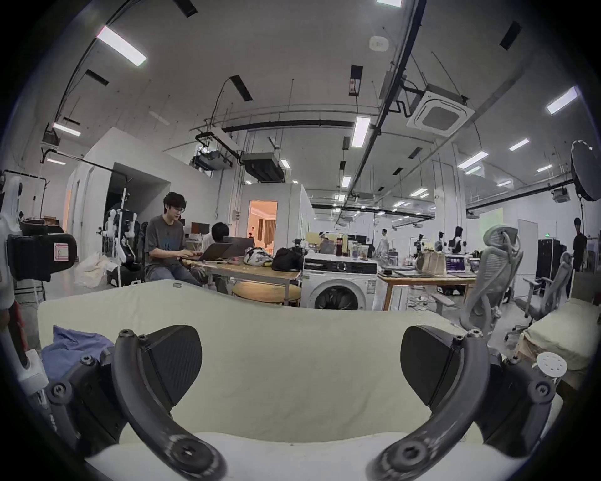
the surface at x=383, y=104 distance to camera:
261 cm
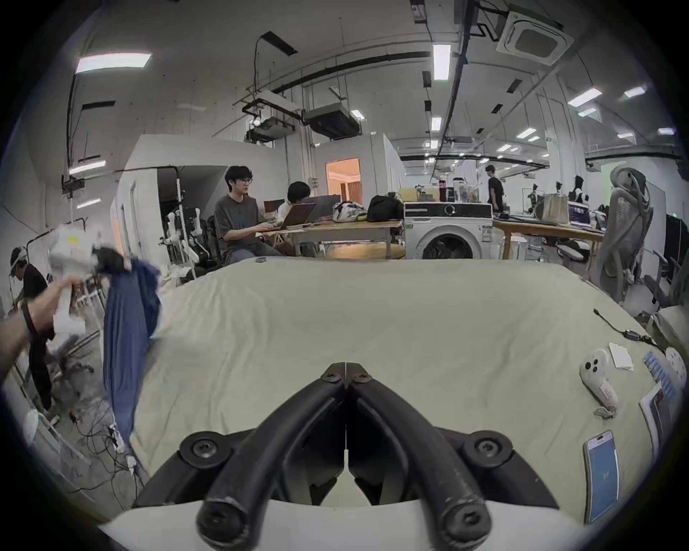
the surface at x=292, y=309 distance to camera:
58 cm
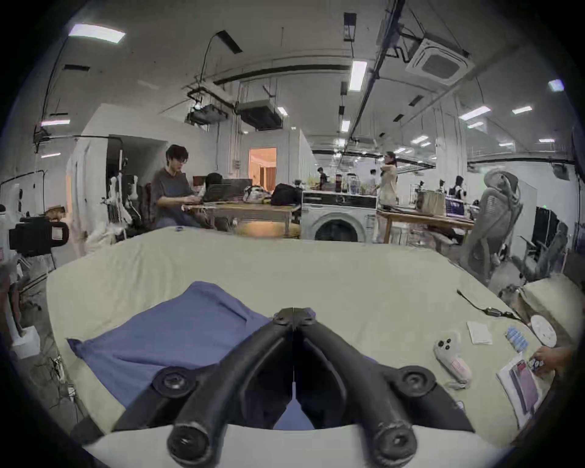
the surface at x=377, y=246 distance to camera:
94 cm
